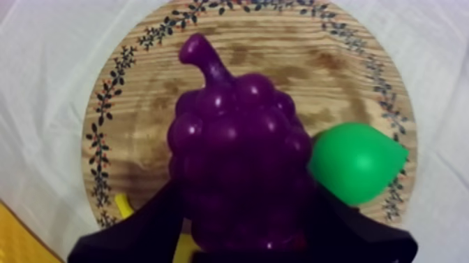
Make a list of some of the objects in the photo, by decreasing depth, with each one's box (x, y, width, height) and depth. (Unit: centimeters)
white cloth: [0, 0, 469, 263], 26.0 cm
round wooden plate: [82, 0, 335, 227], 23.5 cm
green toy lime: [308, 122, 100, 84], 17.6 cm

